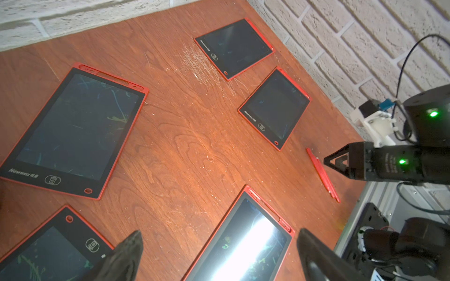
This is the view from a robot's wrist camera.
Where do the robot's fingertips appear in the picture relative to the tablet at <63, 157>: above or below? Below
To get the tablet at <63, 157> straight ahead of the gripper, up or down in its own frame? Down
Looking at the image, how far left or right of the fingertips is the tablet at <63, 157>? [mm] Left by 264 mm
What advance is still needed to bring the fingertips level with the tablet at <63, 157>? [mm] ~162 mm
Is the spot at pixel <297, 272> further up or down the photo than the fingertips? Down
